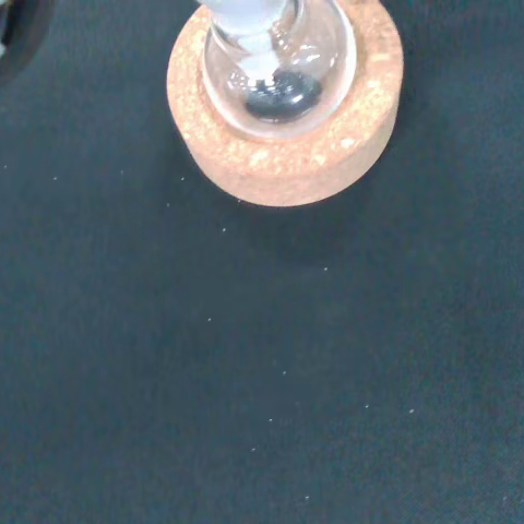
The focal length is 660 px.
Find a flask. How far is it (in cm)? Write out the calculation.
Pixel: (278, 60)
Edge pixels: (203, 69), (355, 69)
Size in pixels = 355 - 203 = 152 px
Actual size ~ 4.8 cm
Depth = focal length * actual size / size in pixels = 660 * 4.8 / 152 = 20.8 cm
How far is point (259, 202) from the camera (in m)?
0.237
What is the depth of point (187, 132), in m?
0.223
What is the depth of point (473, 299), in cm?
21.5
